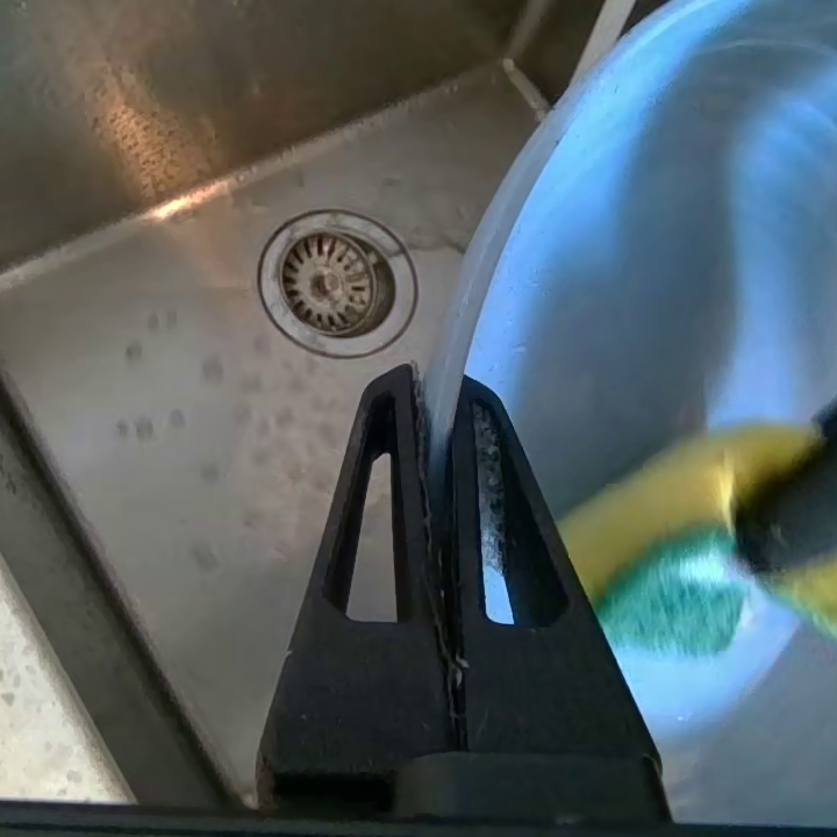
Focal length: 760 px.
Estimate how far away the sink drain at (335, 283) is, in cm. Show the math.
Real size ≈ 11.3 cm
Endpoints: (259, 283), (415, 283)
Size in the image = 415 − 259 = 156 px
Depth = focal length × real size ÷ size in the image = 760 × 11.3 ÷ 156 = 55.1 cm
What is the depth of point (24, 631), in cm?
24.2
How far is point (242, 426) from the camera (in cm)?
49.5
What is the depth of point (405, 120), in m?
0.583
